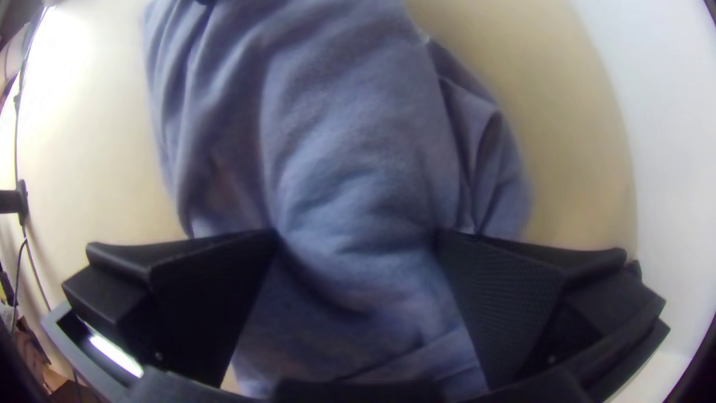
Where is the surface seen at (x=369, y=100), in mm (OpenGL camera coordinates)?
(4, 25, -87)

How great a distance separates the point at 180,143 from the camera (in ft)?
0.290

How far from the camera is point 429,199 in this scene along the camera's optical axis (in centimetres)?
9.3

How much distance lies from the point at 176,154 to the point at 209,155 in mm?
22

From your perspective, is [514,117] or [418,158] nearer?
[418,158]

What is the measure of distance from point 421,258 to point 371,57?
0.079 metres

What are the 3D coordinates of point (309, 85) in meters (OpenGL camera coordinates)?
(-0.018, 0.031, -0.087)

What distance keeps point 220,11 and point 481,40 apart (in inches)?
6.66

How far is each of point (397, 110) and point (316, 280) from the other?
0.069 meters

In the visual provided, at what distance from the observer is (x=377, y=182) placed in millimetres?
85

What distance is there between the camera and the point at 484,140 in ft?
0.342

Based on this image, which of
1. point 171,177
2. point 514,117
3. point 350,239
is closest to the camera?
point 350,239

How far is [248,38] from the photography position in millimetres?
86

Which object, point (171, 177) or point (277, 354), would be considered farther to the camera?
point (171, 177)

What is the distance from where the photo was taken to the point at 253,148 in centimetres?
9.3

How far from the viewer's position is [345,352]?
93 mm

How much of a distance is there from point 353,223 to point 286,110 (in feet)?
0.152

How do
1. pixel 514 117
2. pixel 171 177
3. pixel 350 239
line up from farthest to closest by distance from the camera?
1. pixel 514 117
2. pixel 171 177
3. pixel 350 239

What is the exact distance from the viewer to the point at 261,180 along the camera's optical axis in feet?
0.312

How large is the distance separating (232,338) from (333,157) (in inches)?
2.89

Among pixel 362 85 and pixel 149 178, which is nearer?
pixel 362 85

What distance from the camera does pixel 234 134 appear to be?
9.2 cm

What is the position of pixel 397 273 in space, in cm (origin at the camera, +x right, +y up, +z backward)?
(1.4, -3.8, -8.9)
